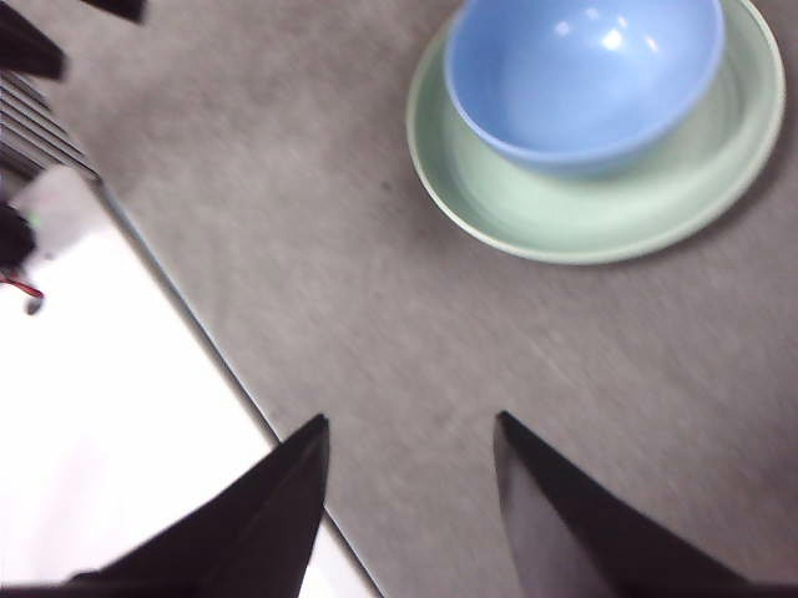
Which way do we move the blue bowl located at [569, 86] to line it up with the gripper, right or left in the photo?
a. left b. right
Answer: a
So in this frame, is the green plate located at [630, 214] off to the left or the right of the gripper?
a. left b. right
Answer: b
